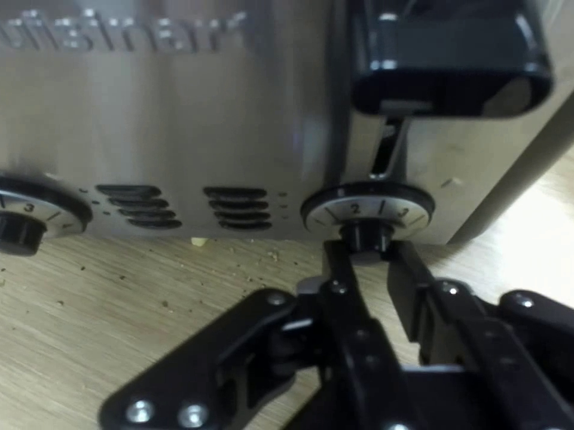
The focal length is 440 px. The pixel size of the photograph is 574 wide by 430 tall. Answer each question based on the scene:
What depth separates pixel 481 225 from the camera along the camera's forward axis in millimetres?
167

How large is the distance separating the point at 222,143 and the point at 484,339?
0.081 meters

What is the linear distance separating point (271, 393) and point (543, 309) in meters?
0.076

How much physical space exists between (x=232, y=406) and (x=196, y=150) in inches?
2.67

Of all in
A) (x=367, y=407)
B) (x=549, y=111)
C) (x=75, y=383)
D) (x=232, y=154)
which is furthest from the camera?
(x=75, y=383)

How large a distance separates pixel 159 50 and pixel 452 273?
0.175 metres

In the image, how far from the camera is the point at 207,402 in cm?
8.5

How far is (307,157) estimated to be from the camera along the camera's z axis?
12.5 centimetres

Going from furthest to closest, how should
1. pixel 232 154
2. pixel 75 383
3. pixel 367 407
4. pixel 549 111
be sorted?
pixel 75 383, pixel 232 154, pixel 549 111, pixel 367 407

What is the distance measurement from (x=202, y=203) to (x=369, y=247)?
6.1cm

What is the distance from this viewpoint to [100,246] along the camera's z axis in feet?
0.742

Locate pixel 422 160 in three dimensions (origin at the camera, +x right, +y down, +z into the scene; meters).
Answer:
(0.038, -0.015, 0.123)

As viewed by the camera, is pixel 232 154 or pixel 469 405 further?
pixel 232 154

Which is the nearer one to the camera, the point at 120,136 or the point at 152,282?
the point at 120,136

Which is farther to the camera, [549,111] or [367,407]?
[549,111]

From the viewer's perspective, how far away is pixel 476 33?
0.229ft

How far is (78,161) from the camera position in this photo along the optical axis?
0.133 metres

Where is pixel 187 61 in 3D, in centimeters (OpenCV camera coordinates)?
(-2.1, -3.3, 9.4)

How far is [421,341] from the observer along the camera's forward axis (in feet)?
0.453

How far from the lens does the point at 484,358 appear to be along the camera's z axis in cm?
9.0

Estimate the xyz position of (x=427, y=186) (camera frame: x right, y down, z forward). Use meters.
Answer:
(0.044, -0.009, 0.137)

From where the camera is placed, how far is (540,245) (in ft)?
0.723

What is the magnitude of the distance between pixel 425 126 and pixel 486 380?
0.060m
